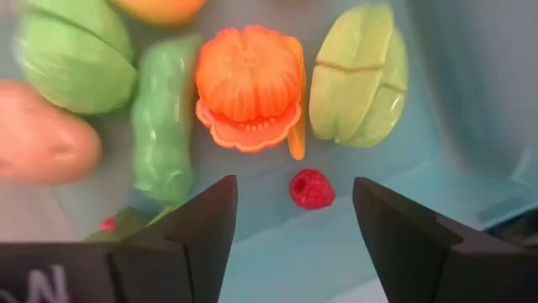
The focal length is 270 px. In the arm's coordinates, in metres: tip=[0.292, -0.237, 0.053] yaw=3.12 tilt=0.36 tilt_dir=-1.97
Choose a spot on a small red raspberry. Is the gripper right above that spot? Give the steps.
Small red raspberry: pixel (311, 189)
Going straight down, the gripper lands at: (271, 176)
Offset right in the picture ≈ 0.021 m
Offset up in the picture ≈ -0.006 m
Picture right, in the arm's axes = (cos(yaw), sin(yaw)) = (cos(3.12), sin(3.12)) = (-1.000, 0.022)
Picture up, in the arm's axes = (-sin(yaw), cos(yaw)) = (-0.022, -1.000)
Move = offset right × picture right + offset up × picture up = 0.021 × (-1.000, 0.022) + (-0.006) × (-0.022, -1.000) = (-0.021, 0.006) m
Target = tip + move = (0.292, -0.237) + (-0.021, 0.006) = (0.271, -0.231) m
Length of the move = √((-0.021)² + 0.006²) = 0.022 m
Lined up (within 0.02 m)? 0.022 ≥ 0.02, so no
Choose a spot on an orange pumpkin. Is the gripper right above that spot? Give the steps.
Orange pumpkin: pixel (250, 84)
Going straight down, the gripper lands at: (271, 176)
Offset right in the picture ≈ -0.016 m
Offset up in the picture ≈ 0.048 m
Picture right, in the arm's axes = (cos(yaw), sin(yaw)) = (cos(3.12), sin(3.12)) = (-1.000, 0.022)
Picture up, in the arm's axes = (-sin(yaw), cos(yaw)) = (-0.022, -1.000)
Move = offset right × picture right + offset up × picture up = -0.016 × (-1.000, 0.022) + 0.048 × (-0.022, -1.000) = (0.015, -0.048) m
Target = tip + move = (0.292, -0.237) + (0.015, -0.048) = (0.307, -0.285) m
Length of the move = √(0.015² + (-0.048)²) = 0.050 m
Lined up (within 0.02 m)? 0.050 ≥ 0.02, so no
